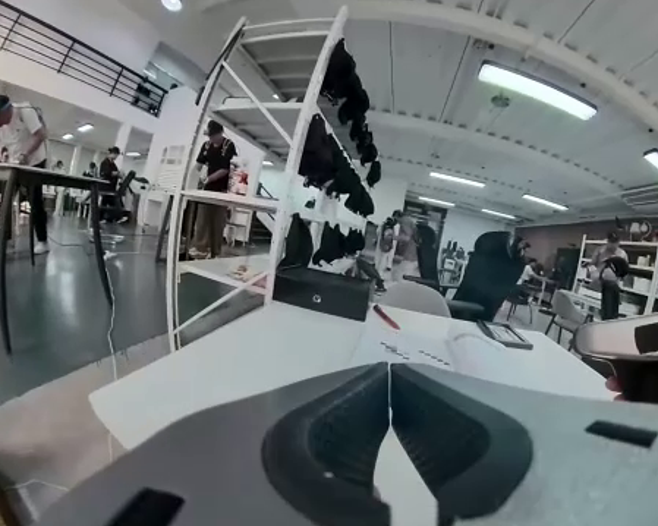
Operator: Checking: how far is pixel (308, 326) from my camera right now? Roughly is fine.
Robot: Pixel (308, 326) sits about 45cm away.
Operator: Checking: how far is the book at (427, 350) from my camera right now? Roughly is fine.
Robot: The book at (427, 350) sits about 36cm away.
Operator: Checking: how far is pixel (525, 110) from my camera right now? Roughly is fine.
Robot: Pixel (525, 110) sits about 159cm away.
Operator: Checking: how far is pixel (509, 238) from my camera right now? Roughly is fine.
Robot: Pixel (509, 238) sits about 94cm away.
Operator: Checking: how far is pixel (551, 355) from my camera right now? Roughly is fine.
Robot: Pixel (551, 355) sits about 34cm away.
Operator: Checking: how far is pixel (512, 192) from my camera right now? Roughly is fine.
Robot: Pixel (512, 192) sits about 357cm away.
